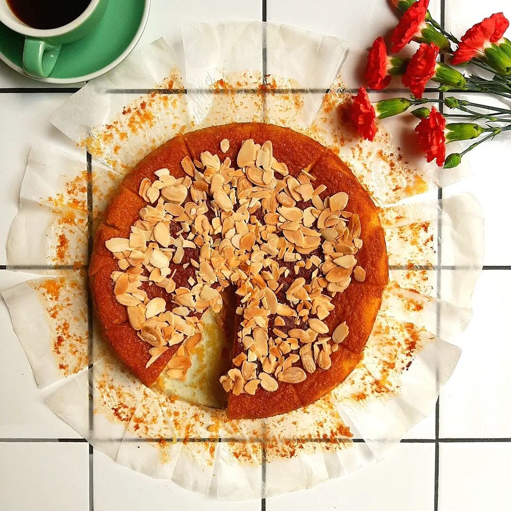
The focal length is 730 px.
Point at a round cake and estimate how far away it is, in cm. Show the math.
Location: (249, 254)
Opposite edges: (103, 221), (379, 305)
Apparent size = sqrt((379 - 103)^2 + (305 - 221)^2) = 288 px
Physical size: about 22.5 cm
Distance from the camera = focal length * physical size / apparent size = 730 * 22.5 / 288 = 57.0 cm
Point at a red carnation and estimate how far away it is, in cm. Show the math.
Location: (433, 136)
Opposite edges: (431, 108), (438, 166)
Apparent size = sqrt((438 - 431)^2 + (166 - 108)^2) = 58 px
Physical size: about 4.5 cm
Distance from the camera = focal length * physical size / apparent size = 730 * 4.5 / 58 = 56.6 cm
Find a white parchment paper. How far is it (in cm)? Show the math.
Location: (408, 297)
Opposite edges: (161, 39), (336, 476)
Apparent size = sqrt((336 - 161)^2 + (476 - 39)^2) = 471 px
Physical size: about 39.0 cm
Distance from the camera = focal length * physical size / apparent size = 730 * 39.0 / 471 = 60.4 cm
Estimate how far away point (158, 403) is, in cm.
60.8
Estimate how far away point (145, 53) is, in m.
0.598
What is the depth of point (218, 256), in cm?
57.0
